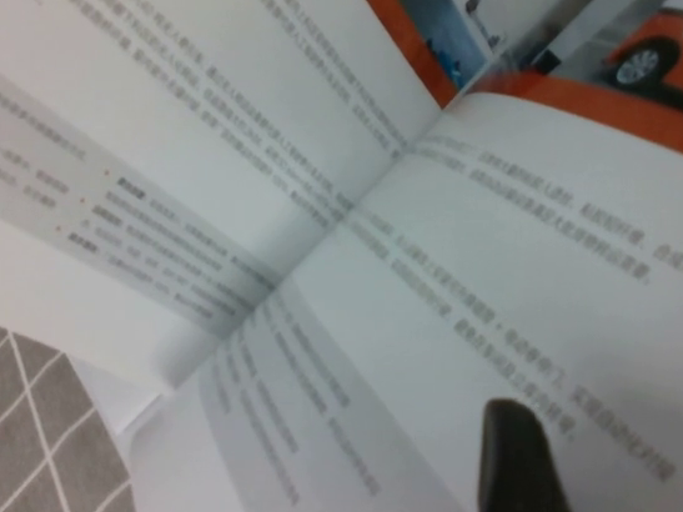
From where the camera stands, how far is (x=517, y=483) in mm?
92

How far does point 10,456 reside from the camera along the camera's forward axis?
357 mm

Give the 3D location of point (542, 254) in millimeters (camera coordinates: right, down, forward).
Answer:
(48, 0, 179)

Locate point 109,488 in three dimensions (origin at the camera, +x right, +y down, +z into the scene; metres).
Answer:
(-0.093, 0.093, 0.307)

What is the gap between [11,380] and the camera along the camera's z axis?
0.385 meters

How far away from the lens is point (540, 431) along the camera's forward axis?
0.345 feet

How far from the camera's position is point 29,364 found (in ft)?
1.256

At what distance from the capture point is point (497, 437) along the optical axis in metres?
0.103

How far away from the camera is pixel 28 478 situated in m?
0.341

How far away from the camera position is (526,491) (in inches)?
3.55

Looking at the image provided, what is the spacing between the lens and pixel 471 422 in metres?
0.168
